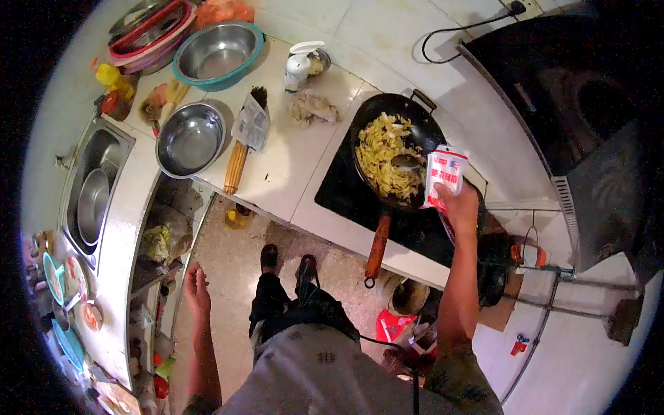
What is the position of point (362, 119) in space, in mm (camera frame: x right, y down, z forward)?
(49, -279, 579)

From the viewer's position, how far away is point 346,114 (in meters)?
0.651

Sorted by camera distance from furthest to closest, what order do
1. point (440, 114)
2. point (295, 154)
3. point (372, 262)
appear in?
point (440, 114), point (295, 154), point (372, 262)

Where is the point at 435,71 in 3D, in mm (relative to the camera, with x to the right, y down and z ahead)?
(286, -456, 520)

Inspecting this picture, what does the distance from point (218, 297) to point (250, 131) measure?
4.187ft

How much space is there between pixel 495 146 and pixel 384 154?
0.554m

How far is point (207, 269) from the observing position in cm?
118.3

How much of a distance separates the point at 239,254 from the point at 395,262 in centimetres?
99.0

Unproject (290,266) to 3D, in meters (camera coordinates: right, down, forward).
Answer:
(-0.372, 0.347, 1.370)

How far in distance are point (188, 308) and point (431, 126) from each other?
0.872 metres

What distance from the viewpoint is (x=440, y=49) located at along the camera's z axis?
0.437 metres

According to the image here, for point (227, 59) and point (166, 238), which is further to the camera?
point (166, 238)

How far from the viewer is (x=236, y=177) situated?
523mm

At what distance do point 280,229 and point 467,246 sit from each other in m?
1.190

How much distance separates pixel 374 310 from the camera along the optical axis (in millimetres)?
1586

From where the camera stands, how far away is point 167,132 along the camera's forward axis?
1.446 ft

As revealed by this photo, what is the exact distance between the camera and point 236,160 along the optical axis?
51.7cm

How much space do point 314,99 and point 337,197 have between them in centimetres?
33.0

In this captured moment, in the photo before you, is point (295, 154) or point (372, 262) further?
point (295, 154)

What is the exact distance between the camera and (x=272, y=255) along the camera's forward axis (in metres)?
1.333

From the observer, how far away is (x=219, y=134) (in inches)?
20.15

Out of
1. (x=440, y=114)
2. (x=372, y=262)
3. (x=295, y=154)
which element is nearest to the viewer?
(x=372, y=262)
